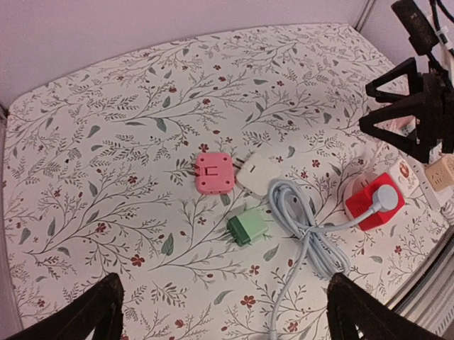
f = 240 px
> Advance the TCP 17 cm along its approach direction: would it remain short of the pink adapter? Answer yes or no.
yes
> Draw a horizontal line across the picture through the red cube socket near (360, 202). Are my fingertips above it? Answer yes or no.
no
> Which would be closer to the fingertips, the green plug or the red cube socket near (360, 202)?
the green plug
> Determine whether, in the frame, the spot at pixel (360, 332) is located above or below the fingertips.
below
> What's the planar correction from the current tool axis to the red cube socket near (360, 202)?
19.4 cm right; 9.0 cm down
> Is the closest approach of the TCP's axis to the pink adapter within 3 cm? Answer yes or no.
no
